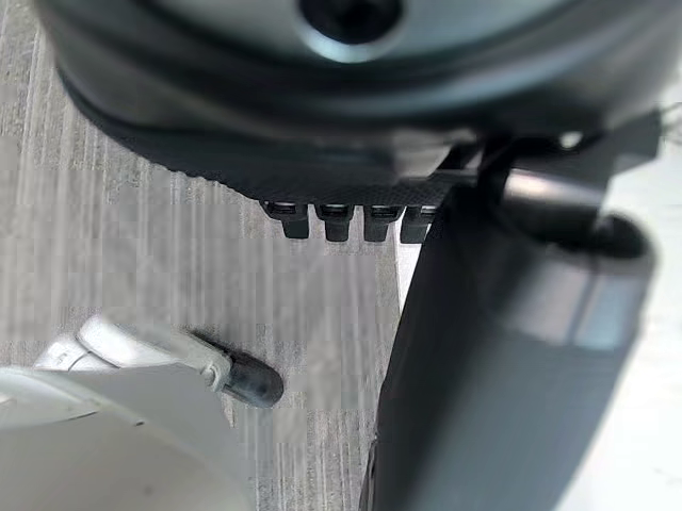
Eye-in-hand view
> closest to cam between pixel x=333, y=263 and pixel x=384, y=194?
pixel x=384, y=194
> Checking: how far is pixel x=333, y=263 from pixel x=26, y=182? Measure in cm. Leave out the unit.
52.1
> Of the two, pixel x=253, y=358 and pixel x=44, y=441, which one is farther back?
pixel x=253, y=358
